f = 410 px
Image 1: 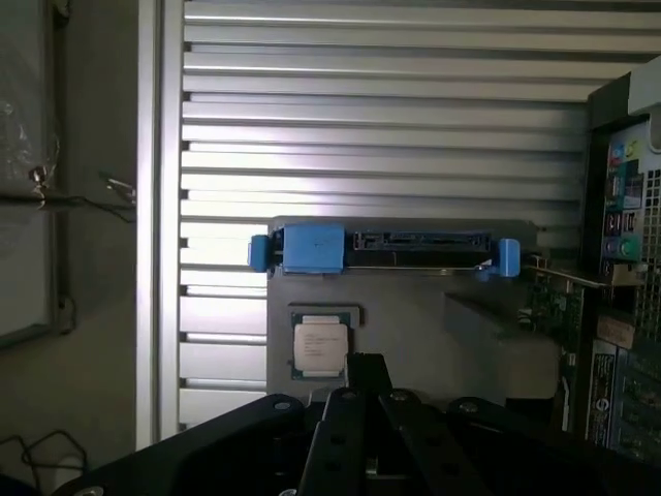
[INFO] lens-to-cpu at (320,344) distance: 320 millimeters
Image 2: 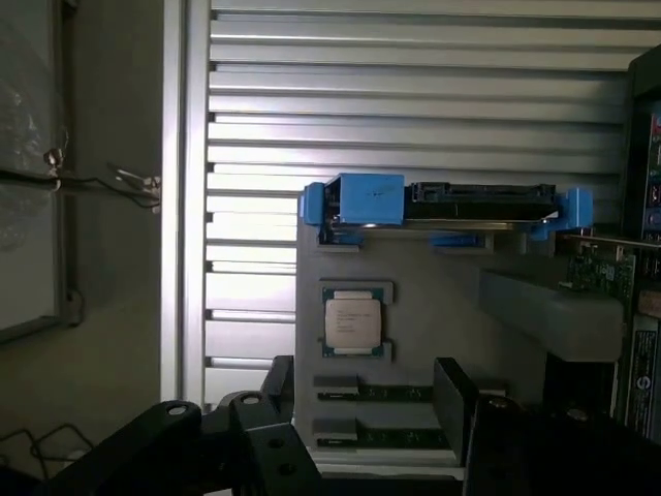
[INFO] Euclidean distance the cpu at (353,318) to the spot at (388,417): 89 millimeters
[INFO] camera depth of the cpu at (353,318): 311 millimeters
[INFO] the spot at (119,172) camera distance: 1112 millimeters
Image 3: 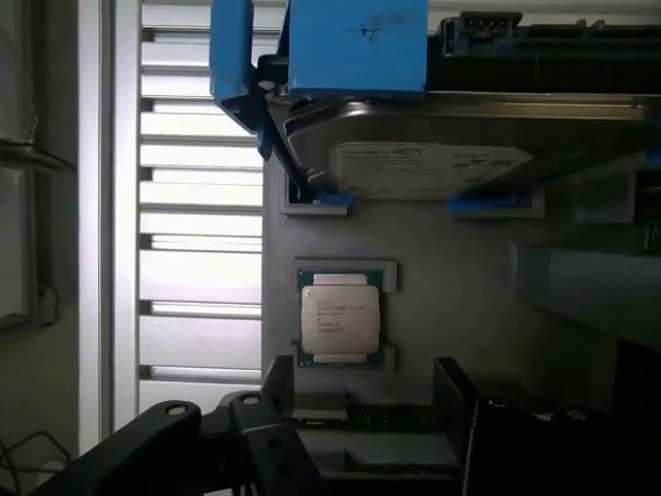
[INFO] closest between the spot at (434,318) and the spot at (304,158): the spot at (304,158)
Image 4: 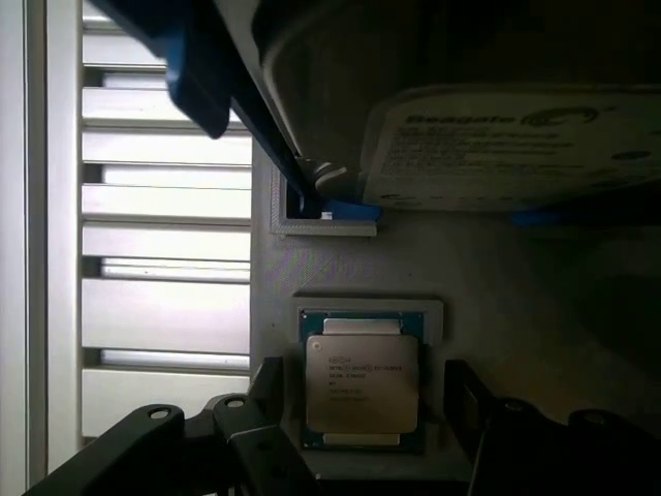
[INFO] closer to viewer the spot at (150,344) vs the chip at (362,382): the chip at (362,382)
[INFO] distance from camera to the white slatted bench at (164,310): 174 millimeters
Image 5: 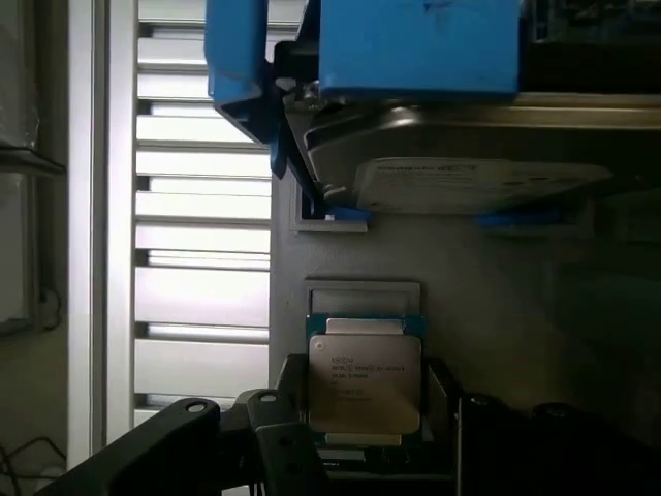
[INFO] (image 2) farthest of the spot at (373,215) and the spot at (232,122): the spot at (232,122)
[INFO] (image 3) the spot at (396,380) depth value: 234 millimeters
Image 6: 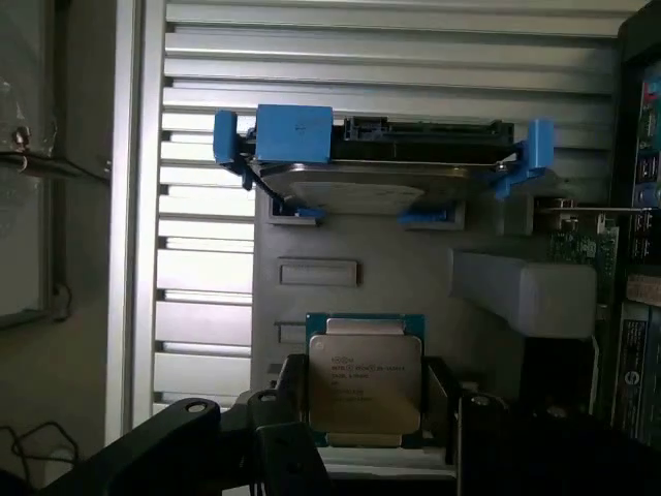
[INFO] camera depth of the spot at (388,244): 293 millimeters
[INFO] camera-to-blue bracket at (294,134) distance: 140 millimeters
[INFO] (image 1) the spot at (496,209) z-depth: 332 millimeters
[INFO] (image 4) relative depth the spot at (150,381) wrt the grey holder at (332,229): 52 millimeters
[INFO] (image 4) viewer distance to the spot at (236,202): 170 millimeters
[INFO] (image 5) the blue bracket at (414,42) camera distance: 52 millimeters
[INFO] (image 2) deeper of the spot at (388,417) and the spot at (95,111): the spot at (95,111)
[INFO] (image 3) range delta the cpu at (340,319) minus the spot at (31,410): -891 millimeters
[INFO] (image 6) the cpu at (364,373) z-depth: 139 millimeters
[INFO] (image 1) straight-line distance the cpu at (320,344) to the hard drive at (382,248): 161 millimeters
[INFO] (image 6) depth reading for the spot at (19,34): 1011 millimeters
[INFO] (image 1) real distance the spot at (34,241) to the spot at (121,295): 258 millimeters
